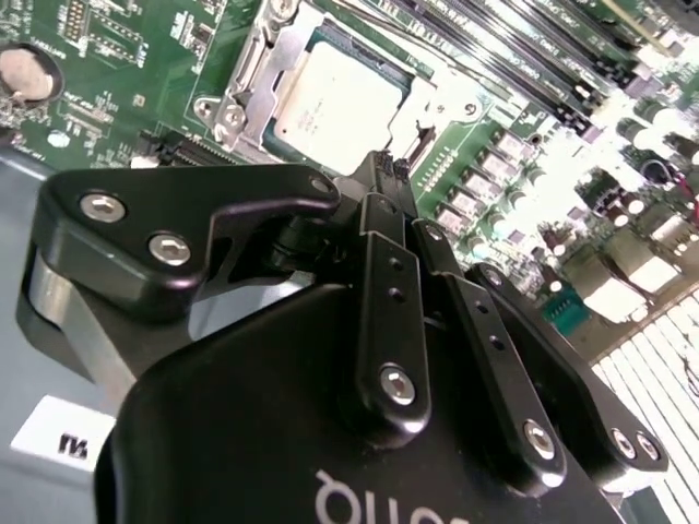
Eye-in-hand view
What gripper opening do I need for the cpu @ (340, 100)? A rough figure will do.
approx. 43mm
